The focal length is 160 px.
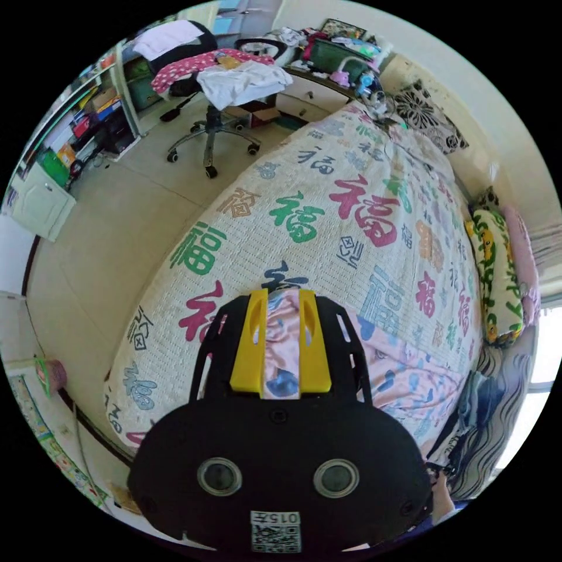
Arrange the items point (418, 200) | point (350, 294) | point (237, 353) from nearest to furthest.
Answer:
1. point (237, 353)
2. point (350, 294)
3. point (418, 200)

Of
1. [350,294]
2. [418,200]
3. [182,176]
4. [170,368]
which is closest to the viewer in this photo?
[170,368]

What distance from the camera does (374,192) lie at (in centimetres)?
33.4

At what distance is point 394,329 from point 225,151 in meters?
1.076

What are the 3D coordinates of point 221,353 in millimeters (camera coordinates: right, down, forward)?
(-29, 32, 72)

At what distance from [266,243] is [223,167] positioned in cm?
74.1

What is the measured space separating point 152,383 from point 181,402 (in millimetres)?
54

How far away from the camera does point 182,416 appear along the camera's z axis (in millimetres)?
42

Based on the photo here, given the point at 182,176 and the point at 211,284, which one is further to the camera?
the point at 182,176

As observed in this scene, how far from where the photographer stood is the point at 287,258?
0.851ft

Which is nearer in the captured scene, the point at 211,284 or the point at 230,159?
the point at 211,284

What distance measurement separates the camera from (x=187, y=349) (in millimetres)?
205

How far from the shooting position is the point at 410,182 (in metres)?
0.406

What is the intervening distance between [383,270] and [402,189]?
31.1cm

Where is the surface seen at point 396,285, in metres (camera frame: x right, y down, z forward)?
(0.244, -0.004, 0.305)

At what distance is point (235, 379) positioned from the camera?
0.205 feet

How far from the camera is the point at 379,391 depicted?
0.866 feet

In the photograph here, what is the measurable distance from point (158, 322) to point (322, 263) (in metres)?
0.276

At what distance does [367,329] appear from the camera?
0.271m

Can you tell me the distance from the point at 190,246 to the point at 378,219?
1.243 feet

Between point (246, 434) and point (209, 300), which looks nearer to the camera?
point (246, 434)

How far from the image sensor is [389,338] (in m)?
0.283

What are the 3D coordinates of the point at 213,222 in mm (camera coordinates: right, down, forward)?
(-113, -106, 243)
